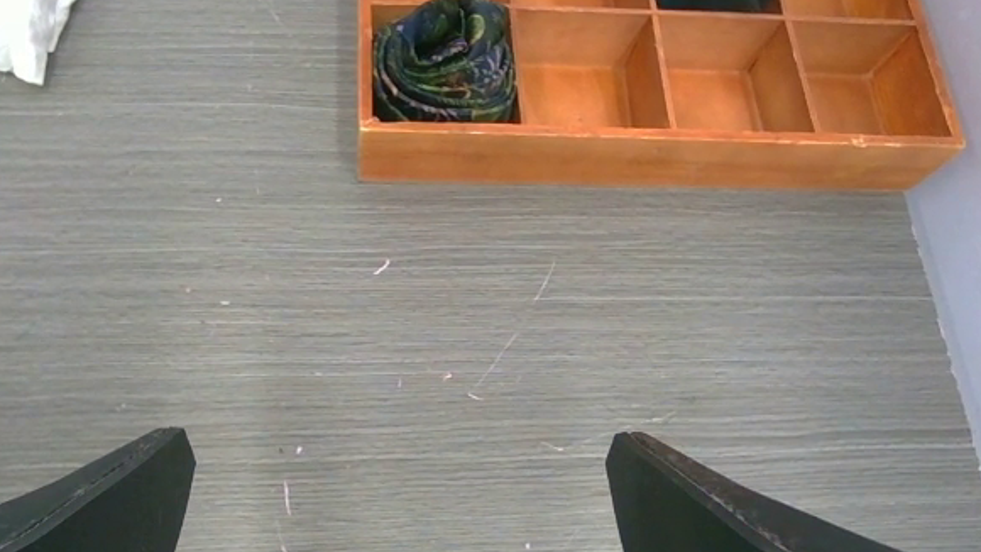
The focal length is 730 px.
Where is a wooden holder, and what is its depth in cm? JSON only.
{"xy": [794, 97], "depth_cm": 42.8}
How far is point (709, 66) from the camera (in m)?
0.468
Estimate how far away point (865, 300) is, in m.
0.429
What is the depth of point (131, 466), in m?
0.121
